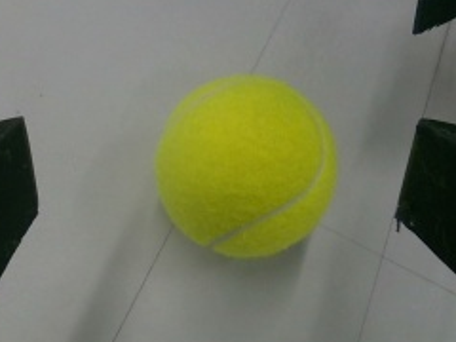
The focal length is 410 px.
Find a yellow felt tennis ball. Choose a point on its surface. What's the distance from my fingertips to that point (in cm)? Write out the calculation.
Where the fingertips would meet: at (210, 155), depth ~ 10.8 cm
Yellow felt tennis ball: at (246, 156), depth ~ 12.8 cm
Ahead = object depth - fingertip depth = 12.8 - 10.8 = 2.0 cm
Right of the fingertips ~ 1.2 cm
Down from the fingertips ~ 0.0 cm
Total distance = sqrt(ahead**2 + right**2 + down**2) = sqrt(2.0**2 + 1.2**2 + 0.0**2) = 2.3 cm
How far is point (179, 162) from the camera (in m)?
0.14
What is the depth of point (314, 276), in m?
0.18
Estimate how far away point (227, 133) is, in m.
0.13
